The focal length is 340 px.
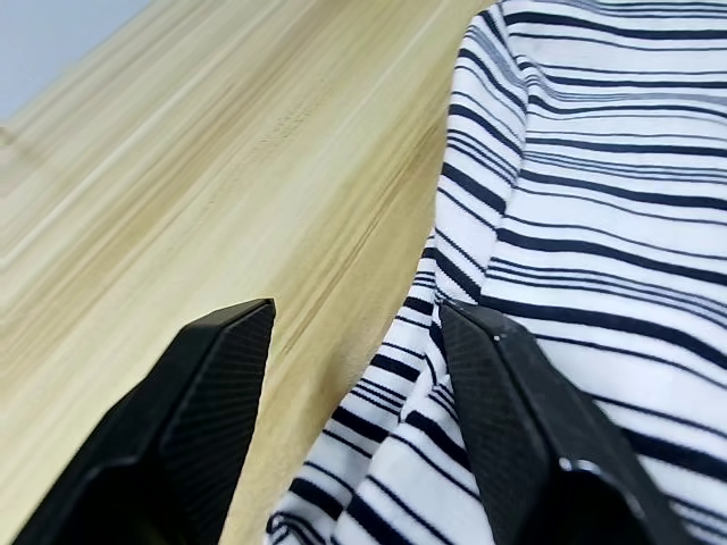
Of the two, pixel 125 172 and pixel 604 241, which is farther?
pixel 125 172

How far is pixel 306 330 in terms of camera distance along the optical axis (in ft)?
0.430

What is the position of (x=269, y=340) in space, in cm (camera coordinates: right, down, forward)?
(-2.6, 1.3, 9.2)

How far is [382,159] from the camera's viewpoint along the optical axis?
0.536ft

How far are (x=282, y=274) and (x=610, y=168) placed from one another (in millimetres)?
128

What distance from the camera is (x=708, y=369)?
7.7 cm

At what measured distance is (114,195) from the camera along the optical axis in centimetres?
21.9

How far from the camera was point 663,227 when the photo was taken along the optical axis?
0.333ft

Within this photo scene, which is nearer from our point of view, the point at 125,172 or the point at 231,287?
the point at 231,287

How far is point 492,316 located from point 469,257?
0.112 ft

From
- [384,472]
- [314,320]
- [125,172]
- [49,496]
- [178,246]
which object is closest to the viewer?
[49,496]

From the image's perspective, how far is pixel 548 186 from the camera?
0.123m

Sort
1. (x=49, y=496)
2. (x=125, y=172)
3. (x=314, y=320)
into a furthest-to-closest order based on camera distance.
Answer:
(x=125, y=172) → (x=314, y=320) → (x=49, y=496)

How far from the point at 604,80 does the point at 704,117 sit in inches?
1.57

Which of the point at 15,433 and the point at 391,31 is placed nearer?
the point at 15,433

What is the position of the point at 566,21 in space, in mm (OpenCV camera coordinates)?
(87, -117, 148)

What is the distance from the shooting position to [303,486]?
0.319ft

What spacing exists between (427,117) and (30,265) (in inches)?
9.80

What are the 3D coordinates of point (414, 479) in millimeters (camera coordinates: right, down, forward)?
(11, 44, 80)

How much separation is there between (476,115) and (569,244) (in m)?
0.063

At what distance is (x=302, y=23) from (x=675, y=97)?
0.815ft

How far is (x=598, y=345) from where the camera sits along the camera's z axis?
89mm

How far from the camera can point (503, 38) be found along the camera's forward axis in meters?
0.156
